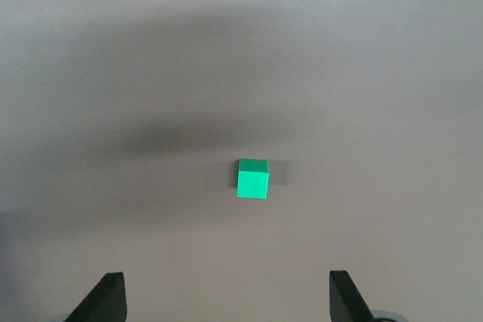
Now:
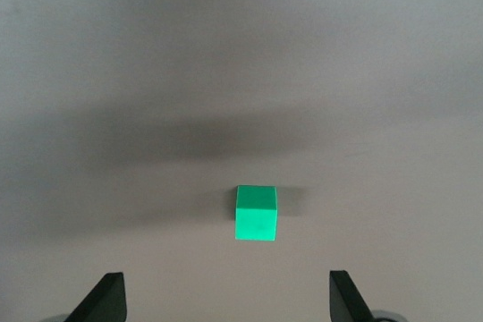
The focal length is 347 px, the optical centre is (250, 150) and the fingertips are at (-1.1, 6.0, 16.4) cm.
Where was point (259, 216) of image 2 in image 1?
[255, 178]
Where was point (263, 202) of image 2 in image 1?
[258, 168]
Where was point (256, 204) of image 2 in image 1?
[253, 169]
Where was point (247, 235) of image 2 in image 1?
[245, 193]
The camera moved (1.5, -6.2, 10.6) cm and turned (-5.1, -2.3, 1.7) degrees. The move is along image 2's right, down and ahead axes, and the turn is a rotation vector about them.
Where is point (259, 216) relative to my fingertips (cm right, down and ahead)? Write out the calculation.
In image 1: (255, 178)
Lens distortion: small
Without the rotation = (255, 178) rotated by (5.1, 2.3, -1.7) degrees = (269, 147)
Disparity in y = 147 - 216 = -69 px
Pixels from centre = 147 - 150 = -3 px
Depth = (focal length · move down - pixels from centre · move ahead) / disparity = (347 · (-6.2) - (-3) · 10.6) / (-69) = (-2151.4 - (-31.8)) / (-69) = -2119.6 / (-69) = 30.7 cm
Right of the camera = (x - centre x) · depth / focal length = (259 - 250) · 30.7 / 347 = 0.8 cm
Down from the camera = (y - centre y) · depth / focal length = (216 - 150) · 30.7 / 347 = 5.8 cm
From the fingertips = (right, down, depth) - fingertips = (0.8, 5.8, 30.7) - (-1.1, 6.0, 16.4) = (1.9, -0.2, 14.3) cm
Between the fingers? no
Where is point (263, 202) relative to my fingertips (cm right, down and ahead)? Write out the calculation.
In image 1: (258, 168)
Lens distortion: small
Without the rotation = (258, 168) rotated by (5.1, 2.3, -1.7) degrees = (272, 137)
Disparity in y = 137 - 202 = -65 px
Pixels from centre = 137 - 150 = -13 px
Depth = (focal length · move down - pixels from centre · move ahead) / disparity = (347 · (-6.2) - (-13) · 10.6) / (-65) = (-2151.4 - (-137.8)) / (-65) = -2013.6 / (-65) = 31.0 cm
Right of the camera = (x - centre x) · depth / focal length = (263 - 250) · 31.0 / 347 = 1.2 cm
Down from the camera = (y - centre y) · depth / focal length = (202 - 150) · 31.0 / 347 = 4.6 cm
From the fingertips = (right, down, depth) - fingertips = (1.2, 4.6, 31.0) - (-1.1, 6.0, 16.4) = (2.3, -1.4, 14.6) cm
Between the fingers? no
